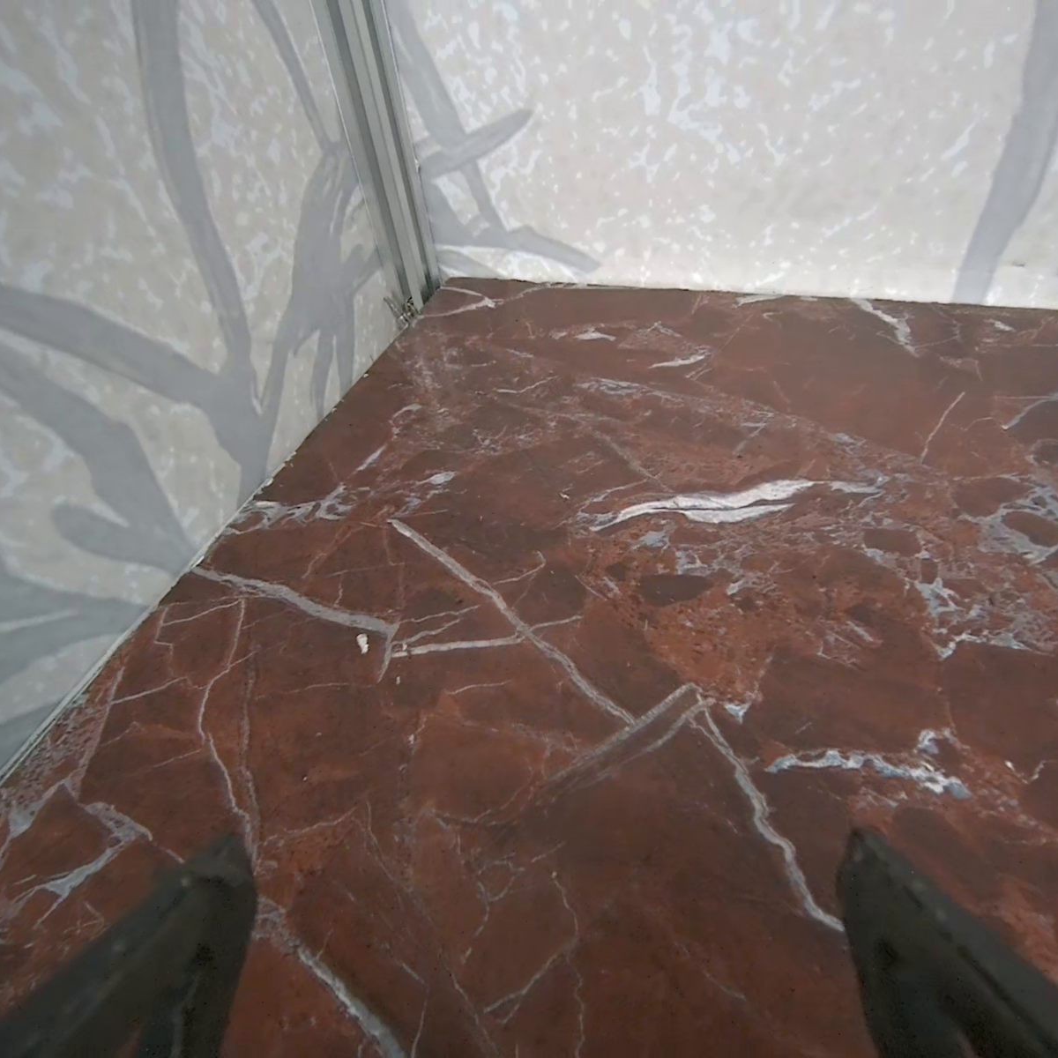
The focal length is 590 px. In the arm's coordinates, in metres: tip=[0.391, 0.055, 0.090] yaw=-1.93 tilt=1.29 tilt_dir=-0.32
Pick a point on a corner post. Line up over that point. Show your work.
Corner post: pixel (388, 155)
Going straight down, the gripper lands at: (574, 994)
Gap right in the image ≈ -0.105 m
Gap up in the image ≈ 0.433 m
Image right, in the arm's axes = (cos(yaw), sin(yaw)) = (cos(-1.93), sin(-1.93)) = (-0.352, -0.936)
Image up, in the arm's axes = (-sin(yaw), cos(yaw)) = (0.936, -0.352)
Move = gap right × image right + gap up × image up = -0.105 × (-0.352, -0.936) + 0.433 × (0.936, -0.352) = (0.442, -0.054) m
Goal = tip + move = (0.391, 0.055) + (0.442, -0.054) = (0.833, 0.001) m
Length of the move = √(0.442² + (-0.054)²) = 0.445 m
Already lined up (within 0.02 m)? 0.445 ≥ 0.02, so no
